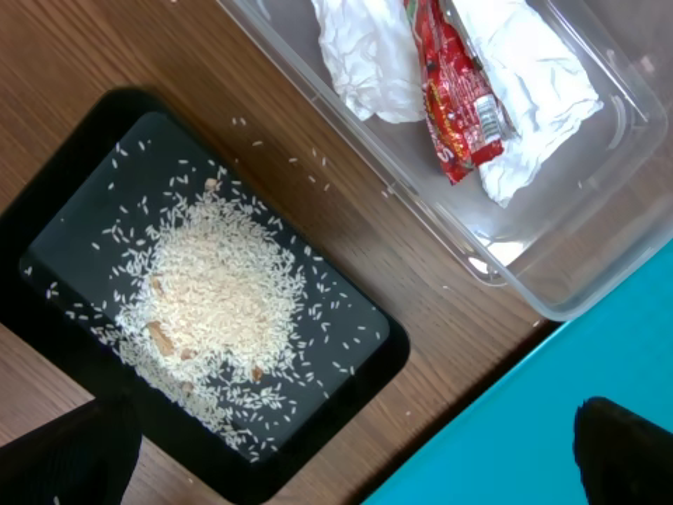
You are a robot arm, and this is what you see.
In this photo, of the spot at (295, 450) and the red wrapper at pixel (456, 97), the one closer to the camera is the red wrapper at pixel (456, 97).
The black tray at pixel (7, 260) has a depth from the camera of 13.6 inches.
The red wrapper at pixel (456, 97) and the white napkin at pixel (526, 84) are 2.0 inches apart.
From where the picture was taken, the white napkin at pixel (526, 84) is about 12.2 inches away.
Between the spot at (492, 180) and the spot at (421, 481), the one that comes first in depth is the spot at (492, 180).
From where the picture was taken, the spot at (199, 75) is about 13.3 inches away.
